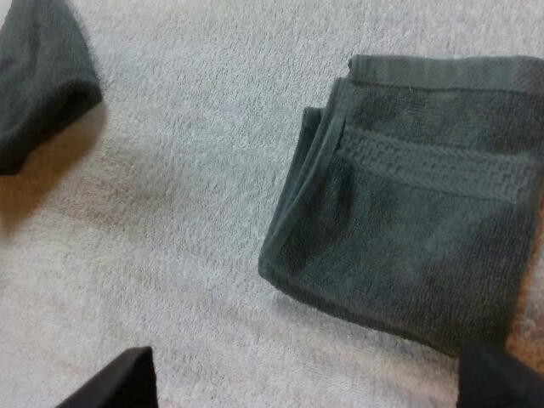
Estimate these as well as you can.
distance the dark towel @ [38, 76] and the point at [127, 302]
1. 40 centimetres 2. 21 centimetres 3. 75 centimetres 4. 11 centimetres
2
distance camera the dark towel @ [38, 76]
1. 205 centimetres 2. 96 centimetres 3. 45 centimetres
3
What's the camera's distance to the point at [280, 55]?
1. 78 centimetres 2. 55 centimetres 3. 27 centimetres 4. 38 centimetres
4
I want to know how far the point at [280, 55] is from the point at [455, 142].
1. 16 centimetres 2. 11 centimetres
1
What's the camera's distance to the point at [446, 209]?
1. 114 centimetres 2. 57 centimetres 3. 14 centimetres 4. 28 centimetres
4
